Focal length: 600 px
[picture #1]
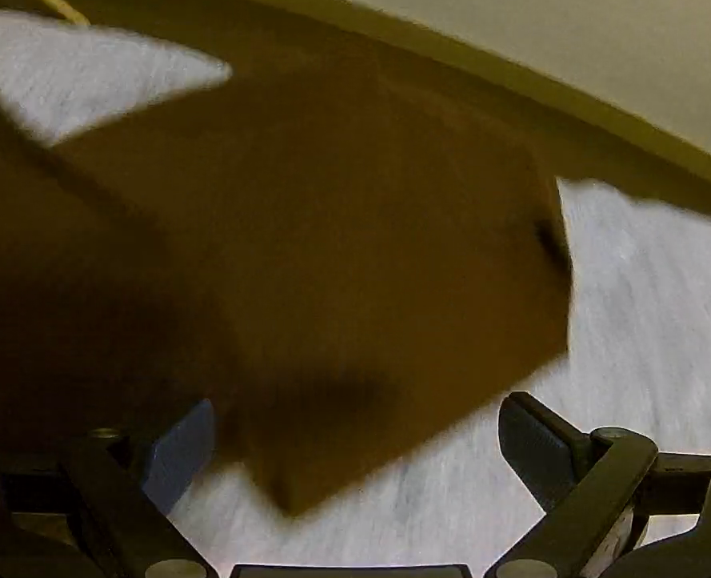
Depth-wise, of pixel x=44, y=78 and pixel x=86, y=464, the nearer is pixel x=86, y=464.
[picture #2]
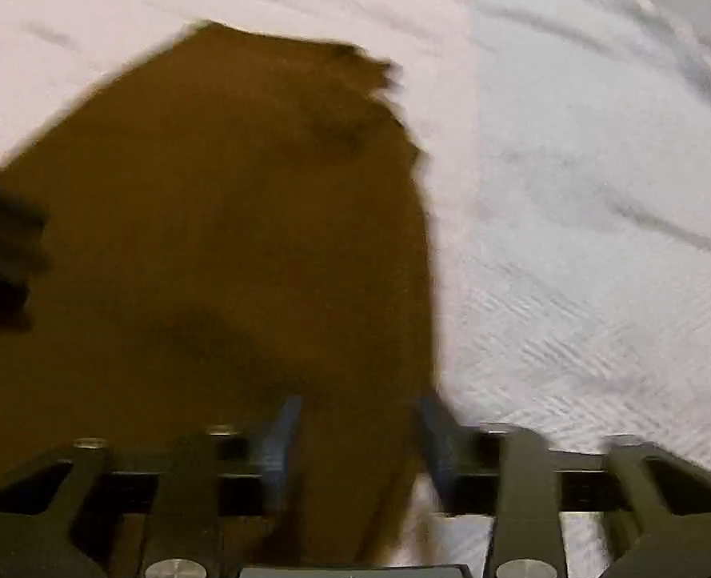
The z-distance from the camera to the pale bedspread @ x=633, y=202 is 10.0 inches.
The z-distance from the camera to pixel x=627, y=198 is 10.0 inches.
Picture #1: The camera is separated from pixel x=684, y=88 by 41.7 inches.
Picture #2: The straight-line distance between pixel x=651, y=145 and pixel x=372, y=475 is 10.5 inches.
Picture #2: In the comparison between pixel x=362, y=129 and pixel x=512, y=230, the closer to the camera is pixel x=512, y=230.
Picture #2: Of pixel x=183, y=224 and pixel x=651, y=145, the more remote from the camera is pixel x=651, y=145.
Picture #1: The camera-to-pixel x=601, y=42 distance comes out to 40.3 inches.
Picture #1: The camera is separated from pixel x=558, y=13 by 39.1 inches.
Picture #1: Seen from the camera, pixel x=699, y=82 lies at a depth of 40.7 inches.
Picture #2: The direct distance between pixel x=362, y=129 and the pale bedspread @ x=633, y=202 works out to 5.2 inches.
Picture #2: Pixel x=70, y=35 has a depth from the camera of 19.1 inches.
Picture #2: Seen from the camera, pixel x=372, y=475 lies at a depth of 5.3 inches.
